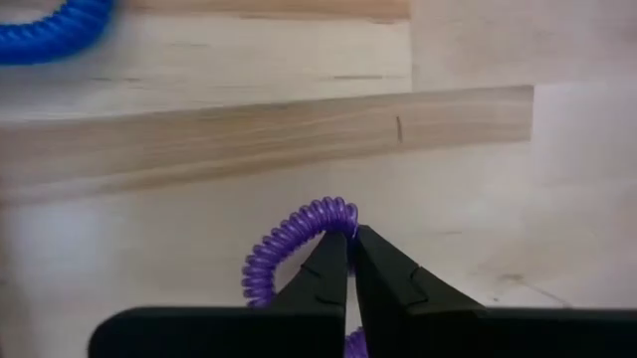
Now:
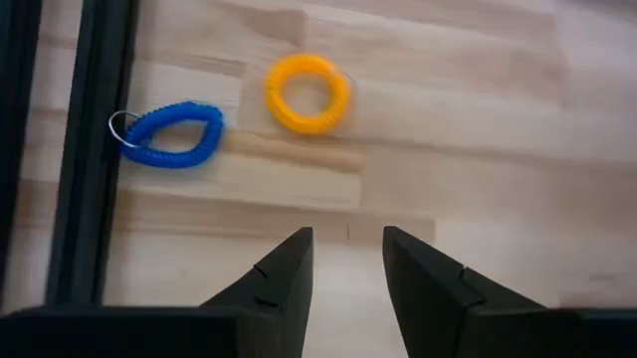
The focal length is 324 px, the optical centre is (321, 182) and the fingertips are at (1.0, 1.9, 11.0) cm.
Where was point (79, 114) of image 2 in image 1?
out of view
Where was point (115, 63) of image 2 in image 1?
out of view
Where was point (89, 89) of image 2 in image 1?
out of view
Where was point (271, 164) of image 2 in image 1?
[236, 25]
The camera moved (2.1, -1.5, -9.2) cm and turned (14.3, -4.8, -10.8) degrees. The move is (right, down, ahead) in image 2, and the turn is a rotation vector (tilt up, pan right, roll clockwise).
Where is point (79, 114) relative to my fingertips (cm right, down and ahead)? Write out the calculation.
Same point in image 1: out of view, so can't triangulate
Depth by eye ≈ 17.3 cm
Right of the camera ≈ -13.1 cm
Down from the camera ≈ -3.6 cm
From the fingertips = (right, down, depth) - fingertips = (-13.1, -3.6, 17.3) - (1.0, 1.9, 11.0) = (-14.1, -5.5, 6.3) cm
Between the fingers? no
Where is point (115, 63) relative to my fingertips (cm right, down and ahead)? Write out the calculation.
Same point in image 1: out of view, so can't triangulate
Depth by eye ≈ 18.0 cm
Right of the camera ≈ -11.6 cm
Down from the camera ≈ -6.7 cm
From the fingertips = (right, down, depth) - fingertips = (-11.6, -6.7, 18.0) - (1.0, 1.9, 11.0) = (-12.6, -8.6, 7.0) cm
Between the fingers? no
